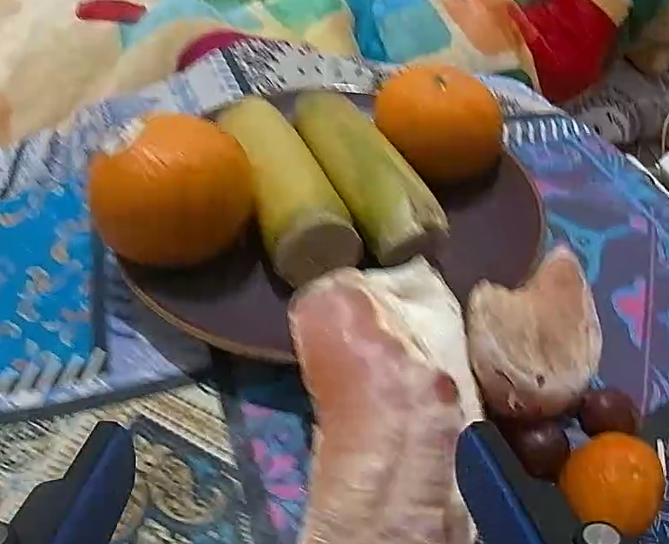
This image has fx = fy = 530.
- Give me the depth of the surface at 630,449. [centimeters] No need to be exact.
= 14
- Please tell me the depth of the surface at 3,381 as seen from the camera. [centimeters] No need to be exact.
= 18
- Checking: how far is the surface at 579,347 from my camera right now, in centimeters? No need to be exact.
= 17
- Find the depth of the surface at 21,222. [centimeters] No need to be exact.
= 24
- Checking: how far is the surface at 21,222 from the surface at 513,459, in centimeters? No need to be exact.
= 25
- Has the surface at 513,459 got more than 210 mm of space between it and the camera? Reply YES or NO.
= NO
